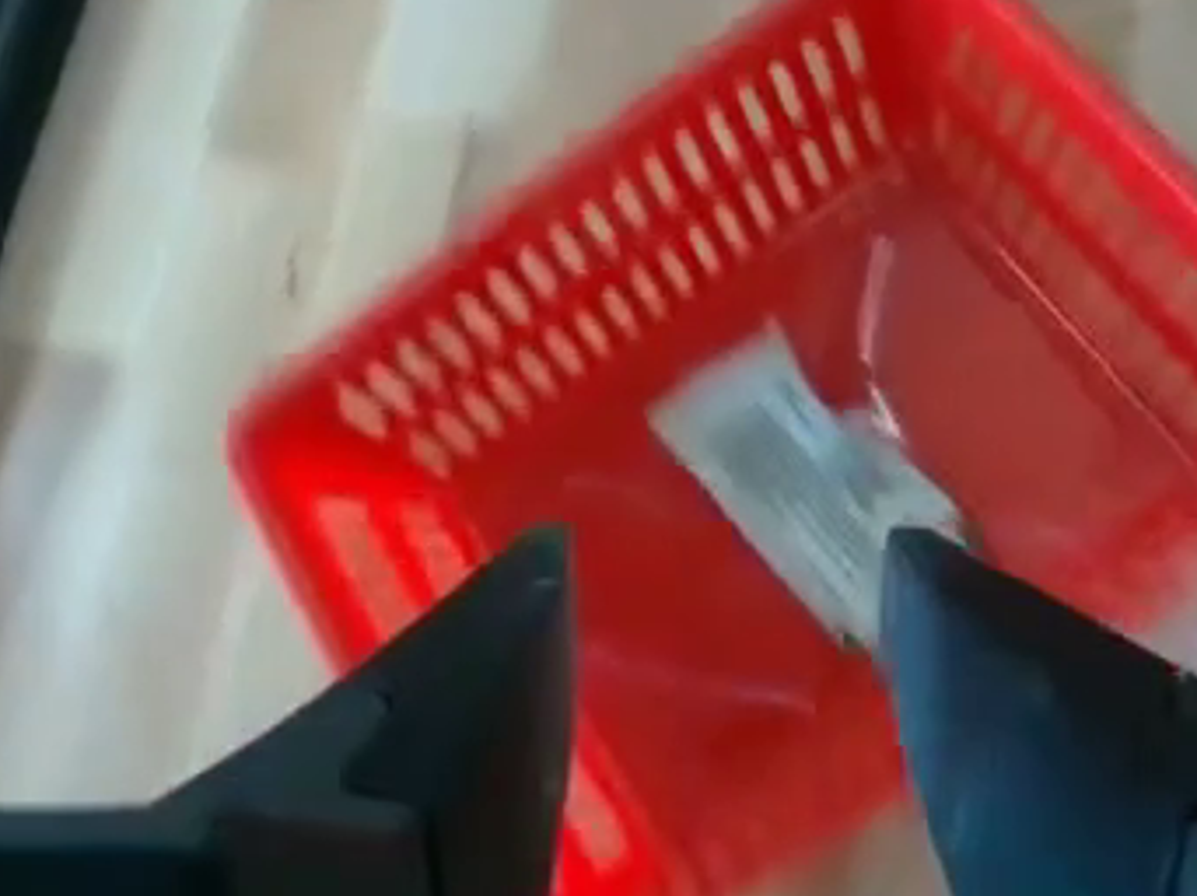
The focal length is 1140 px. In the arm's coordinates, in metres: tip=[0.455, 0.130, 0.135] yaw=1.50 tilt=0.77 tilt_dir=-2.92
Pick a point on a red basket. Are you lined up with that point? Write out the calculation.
Red basket: pixel (1128, 383)
Where the gripper would land if it went straight down: (851, 698)
Gap right in the image ≈ 0.055 m
Gap up in the image ≈ 0.054 m
Image right, in the arm's axes = (cos(yaw), sin(yaw)) = (cos(1.50), sin(1.50)) = (0.071, 0.997)
Image up, in the arm's axes = (-sin(yaw), cos(yaw)) = (-0.997, 0.071)
Move = gap right · image right + gap up · image up = 0.055 · (0.071, 0.997) + 0.054 · (-0.997, 0.071) = (-0.050, 0.059) m
Target = tip + move = (0.455, 0.130) + (-0.050, 0.059) = (0.405, 0.189) m
Distance to move = √((-0.050)² + 0.059²) = 0.077 m
Lined up (within 0.02 m)? 0.077 ≥ 0.02, so no
